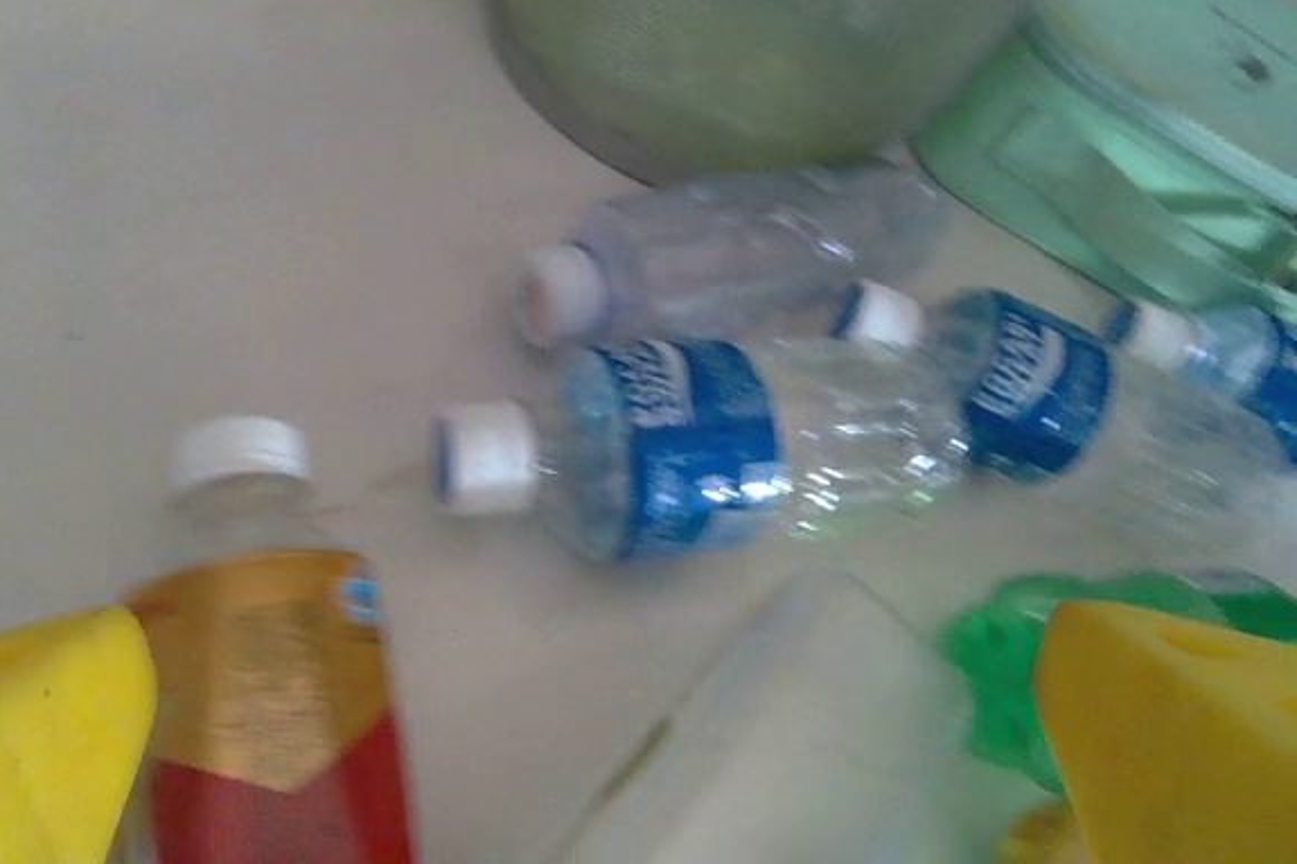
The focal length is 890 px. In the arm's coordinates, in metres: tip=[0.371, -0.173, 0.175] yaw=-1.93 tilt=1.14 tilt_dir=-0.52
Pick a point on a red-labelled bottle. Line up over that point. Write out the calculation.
Red-labelled bottle: pixel (271, 684)
Spot straight below the gripper: (410, 818)
Error right in the image ≈ -0.031 m
Error up in the image ≈ 0.020 m
Image right, in the arm's axes = (cos(yaw), sin(yaw)) = (cos(-1.93), sin(-1.93)) = (-0.352, -0.936)
Image up, in the arm's axes = (-sin(yaw), cos(yaw)) = (0.936, -0.352)
Move = error right × image right + error up × image up = -0.031 × (-0.352, -0.936) + 0.020 × (0.936, -0.352) = (0.030, 0.022) m
Target = tip + move = (0.371, -0.173) + (0.030, 0.022) = (0.401, -0.151) m
Distance to move = √(0.030² + 0.022²) = 0.037 m
Already lined up (within 0.02 m)? 0.037 ≥ 0.02, so no
